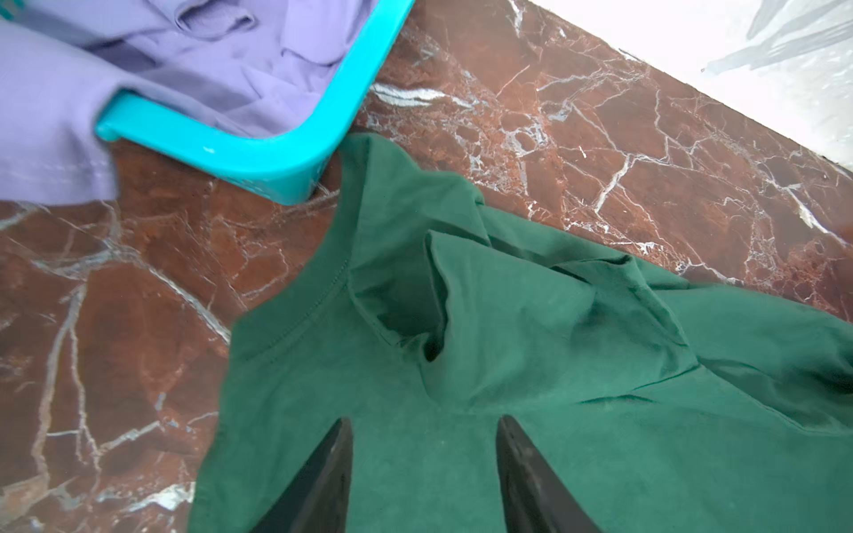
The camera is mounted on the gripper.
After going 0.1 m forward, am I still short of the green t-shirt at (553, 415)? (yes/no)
no
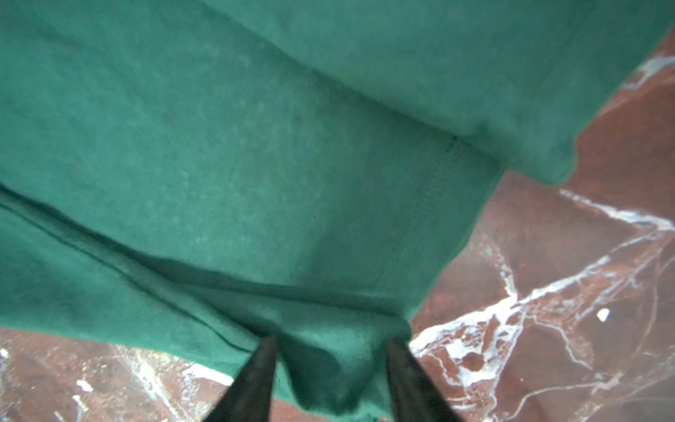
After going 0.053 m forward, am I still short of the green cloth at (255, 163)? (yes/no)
no
